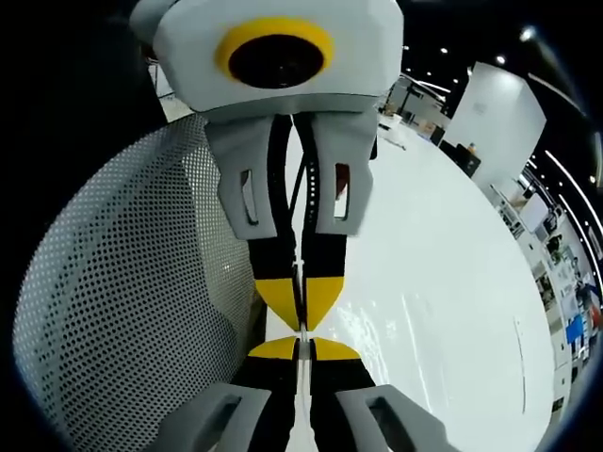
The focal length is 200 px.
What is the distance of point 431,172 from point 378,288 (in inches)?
26.01

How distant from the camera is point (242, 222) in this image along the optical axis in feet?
0.301

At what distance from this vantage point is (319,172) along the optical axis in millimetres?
81

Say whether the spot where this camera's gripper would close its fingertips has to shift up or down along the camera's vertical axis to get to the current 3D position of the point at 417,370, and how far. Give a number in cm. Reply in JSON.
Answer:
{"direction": "down", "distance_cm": 10.0}

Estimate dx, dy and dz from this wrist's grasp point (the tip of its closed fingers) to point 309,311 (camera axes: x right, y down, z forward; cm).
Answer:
(-0.7, -1.3, -1.4)

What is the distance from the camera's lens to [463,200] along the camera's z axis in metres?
0.576

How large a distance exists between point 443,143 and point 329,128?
291.7 cm

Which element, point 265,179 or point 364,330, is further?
point 364,330

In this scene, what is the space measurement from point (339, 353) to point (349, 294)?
144mm

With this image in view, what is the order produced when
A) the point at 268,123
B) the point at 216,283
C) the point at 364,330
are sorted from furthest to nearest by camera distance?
the point at 364,330 > the point at 216,283 > the point at 268,123

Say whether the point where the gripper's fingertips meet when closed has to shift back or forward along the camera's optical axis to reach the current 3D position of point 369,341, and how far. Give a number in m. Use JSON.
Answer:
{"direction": "forward", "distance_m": 0.061}

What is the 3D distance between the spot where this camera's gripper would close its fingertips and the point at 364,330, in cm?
9.9

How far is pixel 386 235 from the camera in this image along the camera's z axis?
30.6 cm

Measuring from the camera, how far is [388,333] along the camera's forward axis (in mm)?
197

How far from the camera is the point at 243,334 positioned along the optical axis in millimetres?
168

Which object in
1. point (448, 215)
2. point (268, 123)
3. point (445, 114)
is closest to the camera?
point (268, 123)

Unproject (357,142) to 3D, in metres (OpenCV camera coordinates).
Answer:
(0.023, -0.041, 0.074)

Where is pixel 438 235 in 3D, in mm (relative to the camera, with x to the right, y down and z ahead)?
(290, -10, 353)

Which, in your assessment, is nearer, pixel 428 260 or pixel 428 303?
pixel 428 303

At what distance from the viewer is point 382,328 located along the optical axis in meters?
0.201

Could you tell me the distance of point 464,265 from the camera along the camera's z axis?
316 mm

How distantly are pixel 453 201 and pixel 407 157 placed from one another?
251 millimetres

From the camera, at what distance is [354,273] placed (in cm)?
24.3

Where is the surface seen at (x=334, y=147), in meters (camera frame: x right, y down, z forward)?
(0.013, -0.039, 0.076)

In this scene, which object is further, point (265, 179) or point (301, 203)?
point (301, 203)

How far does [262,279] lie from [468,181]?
1.370 m

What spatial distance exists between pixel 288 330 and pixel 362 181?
156 millimetres
